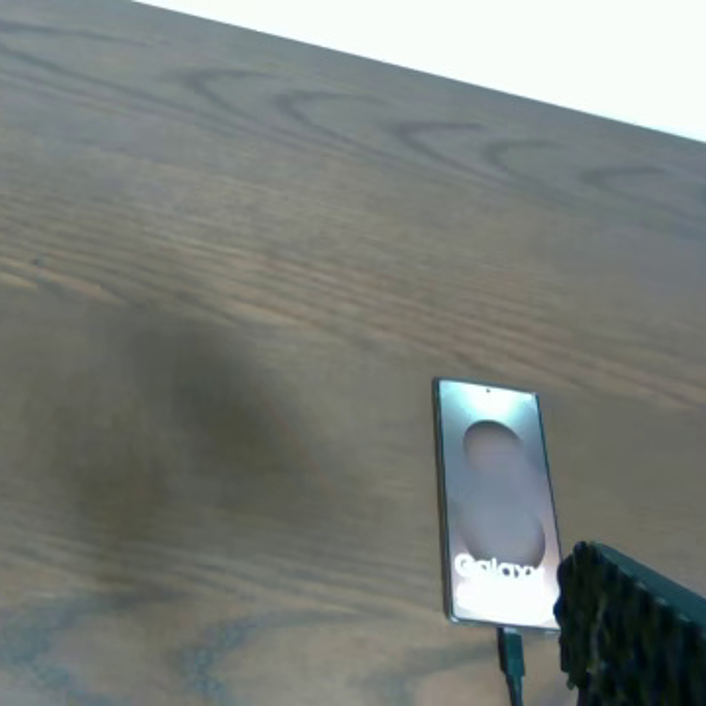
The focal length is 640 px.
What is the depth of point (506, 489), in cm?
41.5
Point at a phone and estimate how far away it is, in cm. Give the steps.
Pixel: (499, 520)
Endpoints: (493, 386), (504, 623)
Size in pixels = √((504 − 493)² + (623 − 386)²) = 237 px
Actual size ≈ 15.7 cm
Distance = focal length × actual size ÷ size in pixels = 640 × 15.7 ÷ 237 = 42.4 cm
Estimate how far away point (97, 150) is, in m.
0.50
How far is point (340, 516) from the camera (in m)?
0.39
